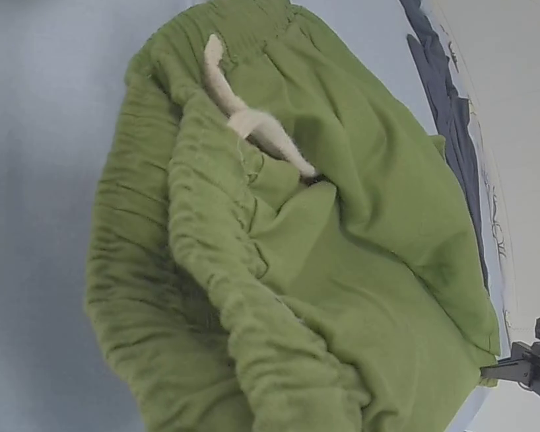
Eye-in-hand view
Query: Which is farther out, the spot at pixel x=57, y=211 or the spot at pixel x=350, y=23?
Result: The spot at pixel x=350, y=23 sits farther back.
Query: Which is farther out, the spot at pixel x=70, y=43 or the spot at pixel x=344, y=81?
Result: The spot at pixel x=344, y=81 sits farther back.
Query: Which is farther out, the spot at pixel x=51, y=47 or the spot at pixel x=28, y=250?
Result: The spot at pixel x=51, y=47 sits farther back.
